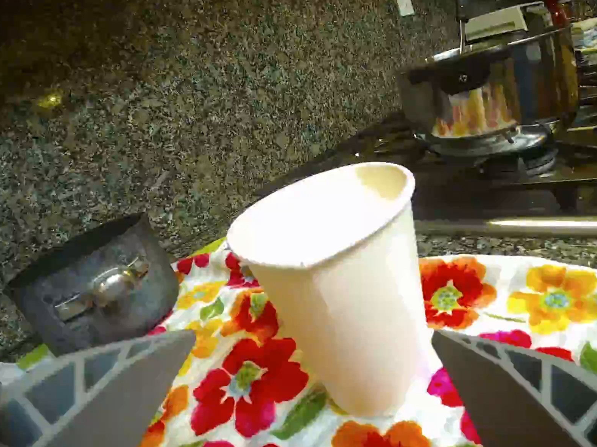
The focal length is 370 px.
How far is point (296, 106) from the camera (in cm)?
72.1
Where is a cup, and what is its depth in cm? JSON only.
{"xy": [334, 308], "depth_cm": 13.8}
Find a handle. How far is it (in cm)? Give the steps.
Pixel: (121, 279)
Edge pixels: (60, 319), (146, 262)
Span in pixels = √((146 - 60)² + (319 - 262)²) = 103 px
Actual span ≈ 8.7 cm
Depth = focal length × actual span / span in pixels = 370 × 8.7 / 103 = 31.3 cm
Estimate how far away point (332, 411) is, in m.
0.193
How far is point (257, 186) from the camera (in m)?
0.673
